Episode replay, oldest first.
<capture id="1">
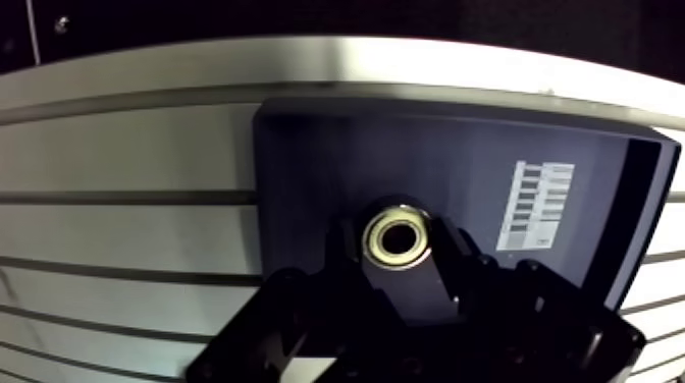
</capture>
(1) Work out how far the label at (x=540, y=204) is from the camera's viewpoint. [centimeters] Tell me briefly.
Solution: Close to 17.8 centimetres.
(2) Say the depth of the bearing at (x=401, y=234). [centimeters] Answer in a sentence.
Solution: That's 17.8 centimetres.
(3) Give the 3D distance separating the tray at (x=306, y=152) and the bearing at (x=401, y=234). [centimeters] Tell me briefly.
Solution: Just about 5.7 centimetres.
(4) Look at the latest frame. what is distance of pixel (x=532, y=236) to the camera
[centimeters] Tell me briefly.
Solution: About 18.7 centimetres from the camera.
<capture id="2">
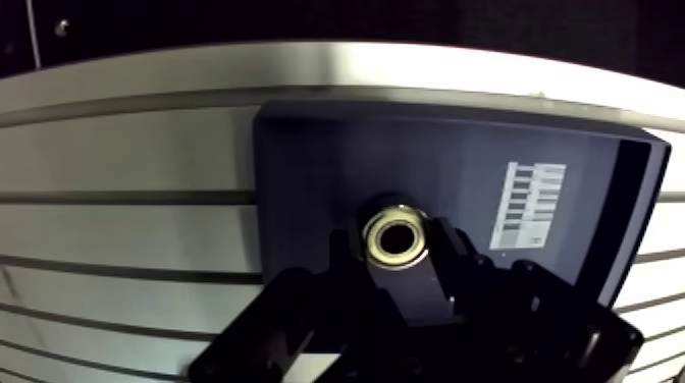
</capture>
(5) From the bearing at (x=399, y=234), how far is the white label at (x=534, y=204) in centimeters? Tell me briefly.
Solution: roughly 7.6 centimetres
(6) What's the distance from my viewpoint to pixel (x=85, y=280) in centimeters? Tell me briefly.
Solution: Approximately 21.3 centimetres.
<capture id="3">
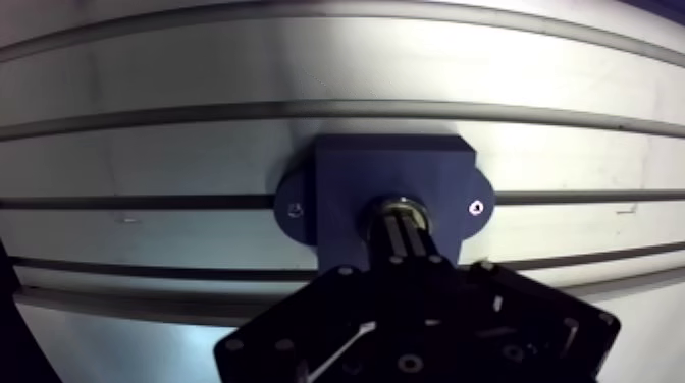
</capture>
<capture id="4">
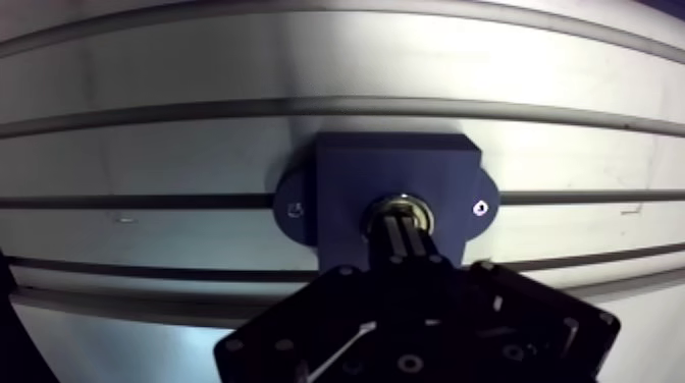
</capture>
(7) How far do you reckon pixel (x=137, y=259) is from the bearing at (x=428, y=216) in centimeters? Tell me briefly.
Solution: Estimated: 17.2 centimetres.
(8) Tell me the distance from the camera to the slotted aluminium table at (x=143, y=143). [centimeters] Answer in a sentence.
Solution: It's roughly 18.7 centimetres from the lens.
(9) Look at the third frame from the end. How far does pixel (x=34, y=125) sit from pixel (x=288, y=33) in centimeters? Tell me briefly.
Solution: Around 14.8 centimetres.
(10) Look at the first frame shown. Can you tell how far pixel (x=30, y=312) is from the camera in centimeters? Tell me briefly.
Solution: Estimated at 22.8 centimetres.
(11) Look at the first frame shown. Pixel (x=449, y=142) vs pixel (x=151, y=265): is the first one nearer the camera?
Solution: Yep
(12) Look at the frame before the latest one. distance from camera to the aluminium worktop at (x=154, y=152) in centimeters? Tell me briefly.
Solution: Around 19.5 centimetres.
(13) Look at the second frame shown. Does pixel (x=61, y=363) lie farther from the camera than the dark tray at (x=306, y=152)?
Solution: Yep
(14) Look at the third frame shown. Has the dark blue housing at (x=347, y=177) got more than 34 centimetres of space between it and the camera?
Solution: Nope
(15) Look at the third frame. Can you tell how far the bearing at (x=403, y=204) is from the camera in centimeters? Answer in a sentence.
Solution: Its depth is about 17.8 centimetres.
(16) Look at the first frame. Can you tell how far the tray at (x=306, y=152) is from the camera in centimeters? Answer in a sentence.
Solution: I'd estimate 16.6 centimetres.
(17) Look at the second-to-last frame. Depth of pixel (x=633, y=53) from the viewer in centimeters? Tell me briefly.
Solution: 17.0 centimetres or so.
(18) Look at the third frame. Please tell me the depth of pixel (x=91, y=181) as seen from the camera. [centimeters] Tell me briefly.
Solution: Maybe 20.1 centimetres.
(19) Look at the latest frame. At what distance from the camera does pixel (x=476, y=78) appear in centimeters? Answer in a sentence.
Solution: That's 17.4 centimetres.
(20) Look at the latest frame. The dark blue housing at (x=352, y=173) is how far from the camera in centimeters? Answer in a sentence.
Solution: That's 17.1 centimetres.
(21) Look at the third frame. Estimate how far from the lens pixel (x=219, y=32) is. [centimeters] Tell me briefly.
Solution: Estimated at 16.9 centimetres.
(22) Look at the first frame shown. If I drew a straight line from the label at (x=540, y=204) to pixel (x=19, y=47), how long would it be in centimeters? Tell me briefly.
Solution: Close to 28.3 centimetres.
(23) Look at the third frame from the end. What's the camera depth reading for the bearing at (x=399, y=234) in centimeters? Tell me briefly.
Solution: 18.0 centimetres, roughly.
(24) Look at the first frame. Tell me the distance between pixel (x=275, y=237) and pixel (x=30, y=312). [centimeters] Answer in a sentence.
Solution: I get 22.6 centimetres.
